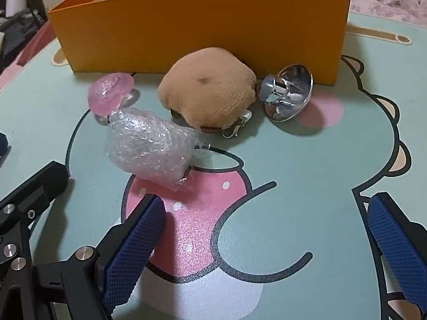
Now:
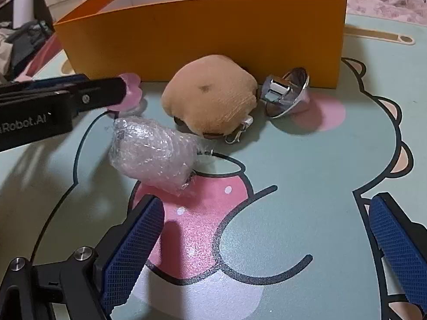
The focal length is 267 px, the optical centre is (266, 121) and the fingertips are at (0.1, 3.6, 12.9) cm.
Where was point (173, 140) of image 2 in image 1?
[171, 133]
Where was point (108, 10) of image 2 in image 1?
out of view
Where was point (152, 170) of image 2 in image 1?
[149, 163]
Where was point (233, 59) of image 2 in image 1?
[232, 52]
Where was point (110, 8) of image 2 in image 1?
out of view
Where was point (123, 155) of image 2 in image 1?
[119, 148]
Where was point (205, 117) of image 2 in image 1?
[203, 110]
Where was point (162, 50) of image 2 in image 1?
[160, 40]
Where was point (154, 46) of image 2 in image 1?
[153, 36]
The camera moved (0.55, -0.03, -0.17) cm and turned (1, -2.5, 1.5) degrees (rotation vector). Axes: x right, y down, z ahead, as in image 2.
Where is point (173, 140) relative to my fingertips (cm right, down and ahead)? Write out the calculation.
Same point in image 1: (171, 133)
Lens distortion: small
With the camera's turn undone = (171, 133) rotated by (-1, 2.5, -1.5) degrees = (184, 140)
Parallax in x = 184 − 173 = 11 px
Pixels from centre = 184 − 266 = -82 px
Depth = (focal length × move right − pixels from centre × move ahead) / parallax = (267 × 0.55 − (-82) × (-0.17)) / 11 = (146.85 − 13.94) / 11 = 132.91 / 11 = 12.1 cm
Right of the camera ≈ -4.4 cm
Down from the camera ≈ 0.9 cm
Offset = (right, down, depth) − fingertips = (-4.4, 0.9, 12.1) − (0.1, 3.6, 12.9) = (-4.5, -2.7, -0.8) cm
Is that point where the fingertips would close? no
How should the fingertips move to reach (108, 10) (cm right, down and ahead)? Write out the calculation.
Same point in image 1: out of view, so can't triangulate
Depth by eye ≈ 23.6 cm
Right of the camera ≈ -17.2 cm
Down from the camera ≈ -12.2 cm
Offset = (right, down, depth) − fingertips = (-17.2, -12.2, 23.6) − (0.1, 3.6, 12.9) = (-17.3, -15.8, 10.7) cm
Is that point where the fingertips would close? no
